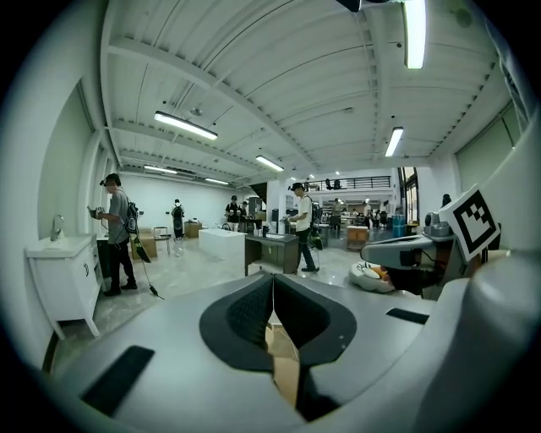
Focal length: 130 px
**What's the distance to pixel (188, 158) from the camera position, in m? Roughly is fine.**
Approximately 3.59 m.

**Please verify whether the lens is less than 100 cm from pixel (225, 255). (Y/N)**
N.

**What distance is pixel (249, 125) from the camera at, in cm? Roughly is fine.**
Approximately 229 cm.

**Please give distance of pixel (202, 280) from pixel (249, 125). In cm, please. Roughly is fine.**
Approximately 302 cm.

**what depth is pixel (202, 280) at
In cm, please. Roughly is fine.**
Approximately 180 cm.

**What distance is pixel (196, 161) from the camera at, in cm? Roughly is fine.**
Approximately 386 cm.

